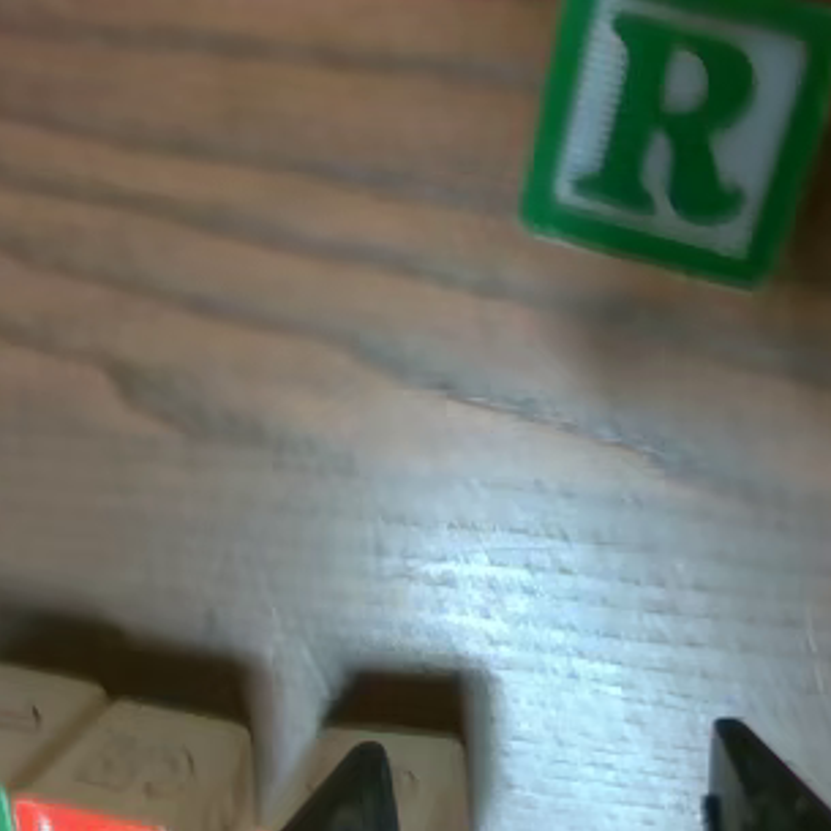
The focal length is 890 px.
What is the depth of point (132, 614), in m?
0.171
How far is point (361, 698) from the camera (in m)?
0.168
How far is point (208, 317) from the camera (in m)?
0.146
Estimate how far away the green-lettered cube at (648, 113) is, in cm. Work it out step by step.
Real size: about 2.9 cm
Edge pixels: (547, 88), (812, 154)
Apparent size = sqrt((812 - 547)^2 + (154 - 88)^2) = 273 px
Depth = focal length * real size / apparent size = 890 * 2.9 / 273 = 9.5 cm
